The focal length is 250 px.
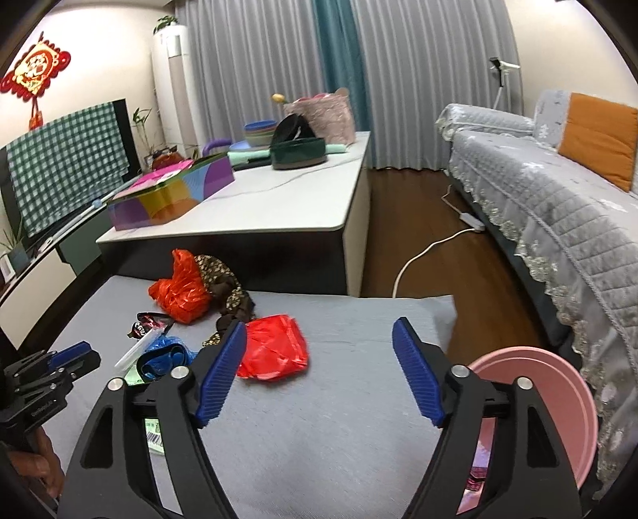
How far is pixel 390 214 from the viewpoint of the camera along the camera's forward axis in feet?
4.039

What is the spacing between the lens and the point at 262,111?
184.8cm

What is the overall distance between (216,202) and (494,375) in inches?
21.02

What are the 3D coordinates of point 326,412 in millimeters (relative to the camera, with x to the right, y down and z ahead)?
(7, 137, 193)

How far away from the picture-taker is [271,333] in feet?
0.806

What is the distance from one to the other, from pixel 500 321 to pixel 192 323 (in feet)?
2.525

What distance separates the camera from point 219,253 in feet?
1.069

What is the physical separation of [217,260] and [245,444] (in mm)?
246

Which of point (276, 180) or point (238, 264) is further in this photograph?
point (276, 180)

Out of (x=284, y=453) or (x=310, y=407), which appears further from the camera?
(x=310, y=407)

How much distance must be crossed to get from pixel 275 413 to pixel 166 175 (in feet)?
1.547

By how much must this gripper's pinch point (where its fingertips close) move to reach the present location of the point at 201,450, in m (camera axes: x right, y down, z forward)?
(-0.032, 0.013, -0.085)

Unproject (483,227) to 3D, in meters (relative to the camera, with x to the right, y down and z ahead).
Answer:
(0.759, -0.158, 0.936)

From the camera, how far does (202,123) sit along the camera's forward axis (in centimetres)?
177.1

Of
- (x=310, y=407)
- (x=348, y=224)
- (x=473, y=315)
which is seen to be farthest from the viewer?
(x=473, y=315)

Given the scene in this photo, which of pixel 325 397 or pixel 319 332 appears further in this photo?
pixel 319 332

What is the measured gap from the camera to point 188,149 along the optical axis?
1669 millimetres

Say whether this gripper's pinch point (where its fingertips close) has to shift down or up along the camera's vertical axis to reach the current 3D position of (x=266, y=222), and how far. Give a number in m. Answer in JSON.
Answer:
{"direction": "up", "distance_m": 0.086}

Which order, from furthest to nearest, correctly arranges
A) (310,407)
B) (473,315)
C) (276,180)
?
1. (473,315)
2. (276,180)
3. (310,407)

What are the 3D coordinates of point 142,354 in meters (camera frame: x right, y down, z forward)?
(-0.212, 0.111, 0.223)

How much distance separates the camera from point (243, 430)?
18.2 cm

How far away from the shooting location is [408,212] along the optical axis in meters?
1.229

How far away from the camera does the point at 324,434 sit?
175mm

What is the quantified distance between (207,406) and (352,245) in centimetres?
31.1

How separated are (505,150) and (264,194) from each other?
90.2cm

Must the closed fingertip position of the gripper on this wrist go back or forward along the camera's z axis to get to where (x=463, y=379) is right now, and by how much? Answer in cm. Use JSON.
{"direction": "back", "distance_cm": 6.4}

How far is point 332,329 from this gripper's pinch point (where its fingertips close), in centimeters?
15.2
